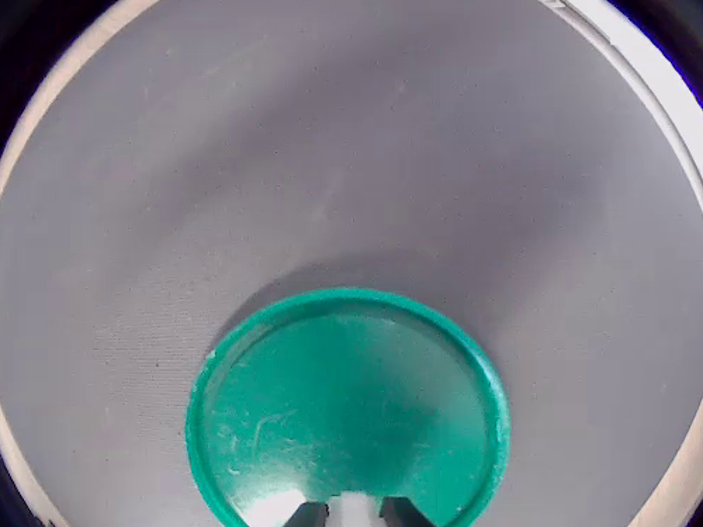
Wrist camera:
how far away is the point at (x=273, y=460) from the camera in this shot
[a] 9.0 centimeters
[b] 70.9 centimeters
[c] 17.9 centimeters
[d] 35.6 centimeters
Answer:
a
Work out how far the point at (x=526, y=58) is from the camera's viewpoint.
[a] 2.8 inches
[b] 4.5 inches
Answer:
b
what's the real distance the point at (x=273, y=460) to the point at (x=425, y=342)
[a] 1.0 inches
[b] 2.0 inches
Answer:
b
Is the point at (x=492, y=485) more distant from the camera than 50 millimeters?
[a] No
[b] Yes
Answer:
b
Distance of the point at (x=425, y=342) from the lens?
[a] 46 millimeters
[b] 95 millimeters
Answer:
b
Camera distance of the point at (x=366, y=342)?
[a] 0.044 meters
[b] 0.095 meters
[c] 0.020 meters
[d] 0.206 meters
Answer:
b
